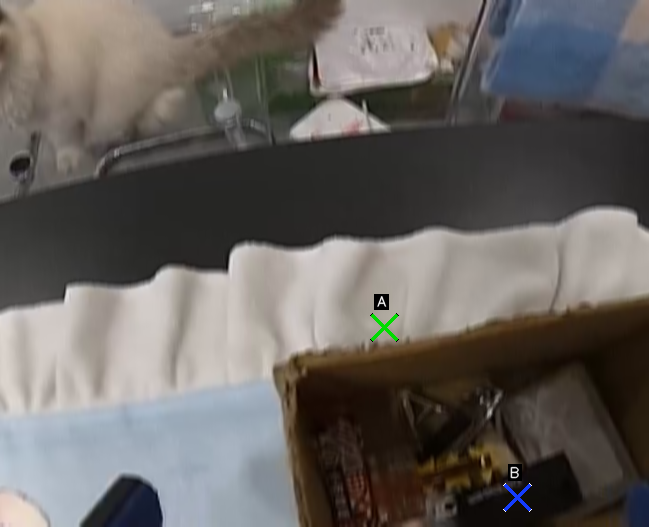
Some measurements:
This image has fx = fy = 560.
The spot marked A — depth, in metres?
Maybe 0.317 m.

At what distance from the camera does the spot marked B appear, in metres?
I'd estimate 0.249 m.

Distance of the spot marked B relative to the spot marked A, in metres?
Best guess: 0.122 m.

